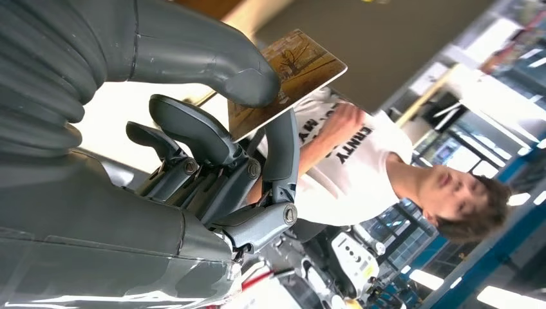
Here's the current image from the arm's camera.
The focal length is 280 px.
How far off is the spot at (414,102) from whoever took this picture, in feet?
8.5
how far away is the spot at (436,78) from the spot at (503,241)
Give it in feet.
7.7
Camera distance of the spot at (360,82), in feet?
1.1
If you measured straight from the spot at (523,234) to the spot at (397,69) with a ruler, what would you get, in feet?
14.1
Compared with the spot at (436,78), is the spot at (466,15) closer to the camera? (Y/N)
Y.
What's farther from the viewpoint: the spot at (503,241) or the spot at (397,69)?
spot at (503,241)
